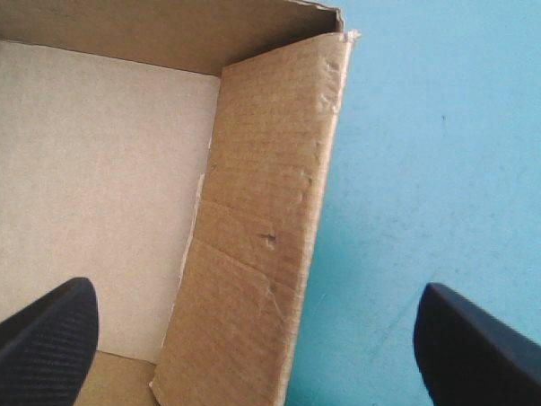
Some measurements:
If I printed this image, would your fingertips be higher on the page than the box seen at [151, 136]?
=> No.
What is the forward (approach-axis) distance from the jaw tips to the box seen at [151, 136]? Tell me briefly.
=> About 16.3 centimetres.
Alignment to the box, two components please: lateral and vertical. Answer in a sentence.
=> Move 6.4 centimetres to the left and 1.0 centimetres up to align with the box.
